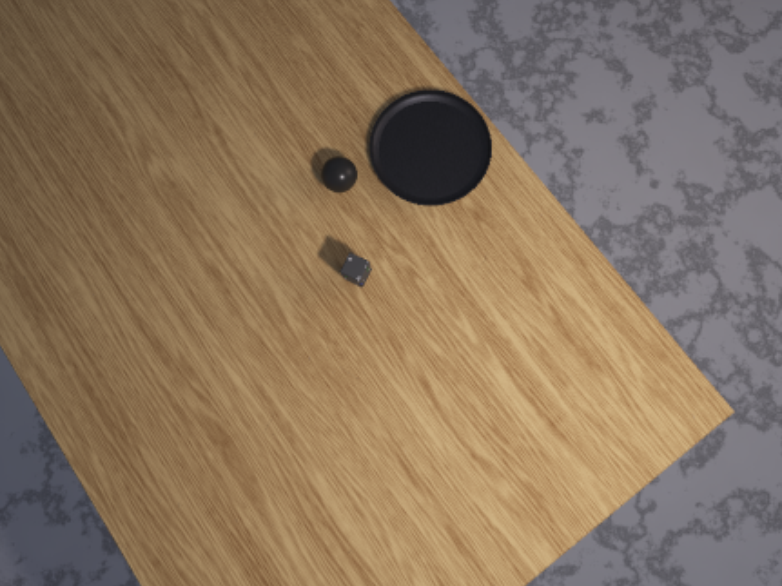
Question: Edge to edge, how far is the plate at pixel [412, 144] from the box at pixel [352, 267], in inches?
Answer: 3.3 in

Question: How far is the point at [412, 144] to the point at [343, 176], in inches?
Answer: 3.7 in

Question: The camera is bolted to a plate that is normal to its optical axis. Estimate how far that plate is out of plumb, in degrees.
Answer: 84 deg

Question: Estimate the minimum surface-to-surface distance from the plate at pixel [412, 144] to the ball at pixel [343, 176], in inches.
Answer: 0.8 in

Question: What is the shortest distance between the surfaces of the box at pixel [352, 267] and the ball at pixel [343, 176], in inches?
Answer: 2.9 in

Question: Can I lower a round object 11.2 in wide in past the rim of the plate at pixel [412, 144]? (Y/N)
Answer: N

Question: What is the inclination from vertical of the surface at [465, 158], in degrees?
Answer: 90 deg

